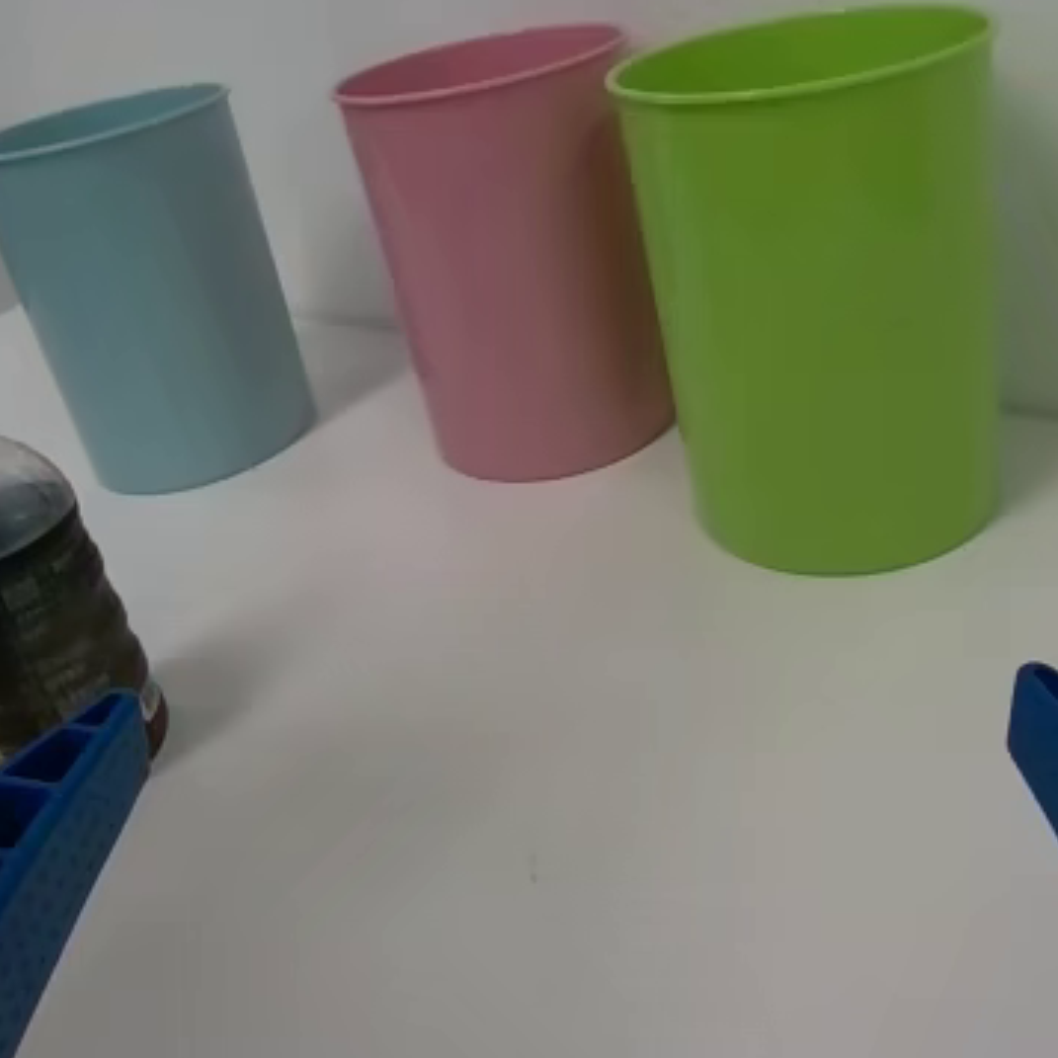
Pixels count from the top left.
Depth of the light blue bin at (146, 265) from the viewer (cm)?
66.6 cm
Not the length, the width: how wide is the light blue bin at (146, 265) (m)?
0.144 m
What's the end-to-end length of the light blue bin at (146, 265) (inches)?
10.2 in
